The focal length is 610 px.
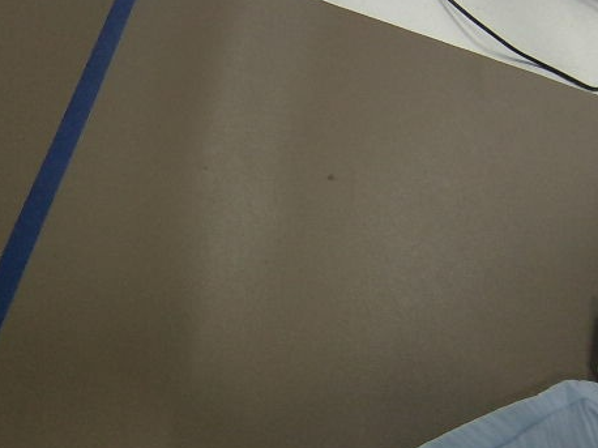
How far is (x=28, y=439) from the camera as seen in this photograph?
20.2 centimetres

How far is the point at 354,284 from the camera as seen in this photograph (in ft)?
0.88

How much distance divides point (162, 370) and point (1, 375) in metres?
0.06

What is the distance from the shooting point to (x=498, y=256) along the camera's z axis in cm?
29.9

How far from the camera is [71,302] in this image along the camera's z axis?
8.93 inches

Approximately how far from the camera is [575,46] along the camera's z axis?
1.876 feet

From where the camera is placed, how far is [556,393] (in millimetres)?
273

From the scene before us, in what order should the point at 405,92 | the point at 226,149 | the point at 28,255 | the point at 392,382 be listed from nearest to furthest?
the point at 28,255 < the point at 392,382 < the point at 226,149 < the point at 405,92

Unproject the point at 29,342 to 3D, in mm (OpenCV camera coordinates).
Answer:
(-98, 43, 216)

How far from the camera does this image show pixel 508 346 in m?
0.28

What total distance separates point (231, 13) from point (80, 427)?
21.6 centimetres

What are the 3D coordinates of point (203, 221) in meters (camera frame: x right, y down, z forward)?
(-0.041, -0.001, 0.259)

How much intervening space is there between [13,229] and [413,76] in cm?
22.1

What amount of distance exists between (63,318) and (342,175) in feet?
0.47

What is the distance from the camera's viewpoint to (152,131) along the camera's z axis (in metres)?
0.27

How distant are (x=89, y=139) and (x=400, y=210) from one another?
5.78 inches

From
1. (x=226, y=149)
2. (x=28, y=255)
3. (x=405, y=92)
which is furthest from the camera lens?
(x=405, y=92)

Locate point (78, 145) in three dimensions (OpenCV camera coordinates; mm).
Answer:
(-95, -34, 257)

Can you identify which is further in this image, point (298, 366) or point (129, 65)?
point (129, 65)

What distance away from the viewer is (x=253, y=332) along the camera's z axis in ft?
0.80

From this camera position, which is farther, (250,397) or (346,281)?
(346,281)

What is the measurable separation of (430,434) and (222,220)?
12.2 centimetres
